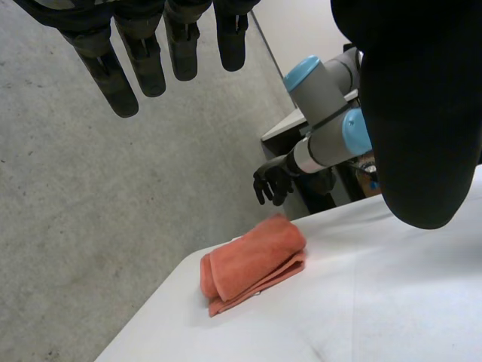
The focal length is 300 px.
measured depth of the towel located at [253, 265] - 57.6 centimeters.
approx. length of the towel located at [253, 265] - 22.3 centimeters.
